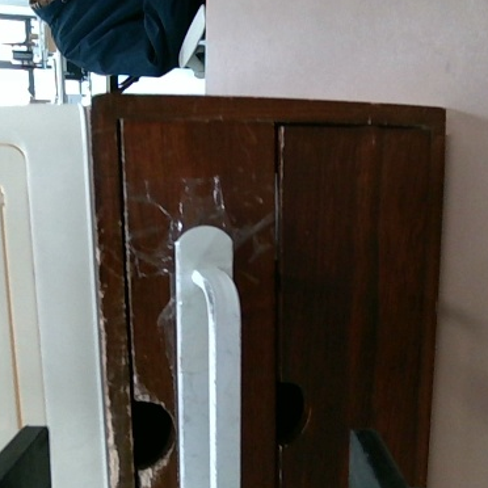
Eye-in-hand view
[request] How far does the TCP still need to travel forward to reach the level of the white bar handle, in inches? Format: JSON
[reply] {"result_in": 3.7}
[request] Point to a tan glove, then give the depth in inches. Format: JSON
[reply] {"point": null, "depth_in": null}
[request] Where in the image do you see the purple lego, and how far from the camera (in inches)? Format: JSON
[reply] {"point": null, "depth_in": null}
